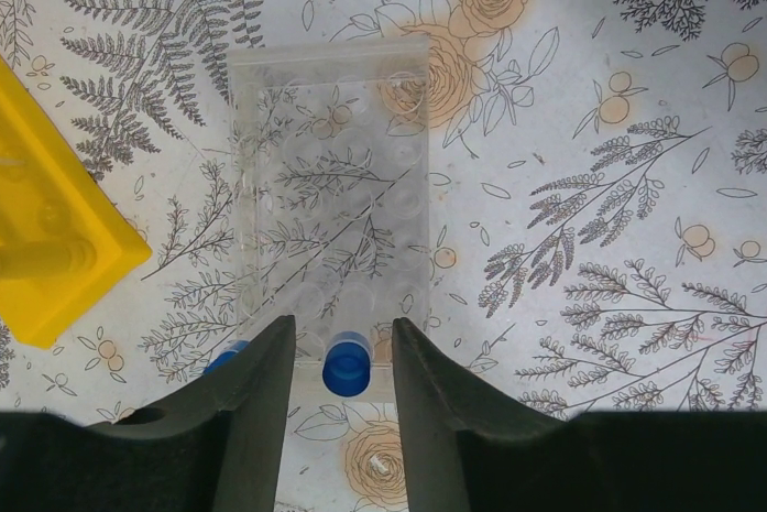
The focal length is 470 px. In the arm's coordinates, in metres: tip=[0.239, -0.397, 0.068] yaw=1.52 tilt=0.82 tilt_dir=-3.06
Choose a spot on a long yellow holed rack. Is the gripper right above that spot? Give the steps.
Long yellow holed rack: at (3, 222)
Going straight down, the gripper lands at: (344, 326)
Gap right in the image: about -0.169 m
Gap up in the image: about 0.033 m
Image right, in the arm's axes = (cos(yaw), sin(yaw)) = (cos(1.52), sin(1.52)) = (0.051, 0.999)
Image up, in the arm's axes = (-sin(yaw), cos(yaw)) = (-0.999, 0.051)
Move = gap right * image right + gap up * image up = -0.169 * (0.051, 0.999) + 0.033 * (-0.999, 0.051) = (-0.042, -0.167) m
Goal = tip + move = (0.239, -0.397) + (-0.042, -0.167) = (0.197, -0.564) m
Length of the move = sqrt((-0.042)^2 + (-0.167)^2) = 0.172 m
Lined up (within 0.02 m)? 0.172 >= 0.02, so no
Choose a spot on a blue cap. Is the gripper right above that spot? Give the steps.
Blue cap: at (347, 366)
Going straight down, the gripper lands at: (344, 326)
Gap right in the image: about 0.003 m
Gap up in the image: about -0.009 m
Image right, in the arm's axes = (cos(yaw), sin(yaw)) = (cos(1.52), sin(1.52)) = (0.051, 0.999)
Image up, in the arm's axes = (-sin(yaw), cos(yaw)) = (-0.999, 0.051)
Move = gap right * image right + gap up * image up = 0.003 * (0.051, 0.999) + (-0.009) * (-0.999, 0.051) = (0.009, 0.003) m
Goal = tip + move = (0.239, -0.397) + (0.009, 0.003) = (0.248, -0.394) m
Length of the move = sqrt(0.009^2 + 0.003^2) = 0.009 m
Lined up (within 0.02 m)? 0.009 < 0.02, so yes
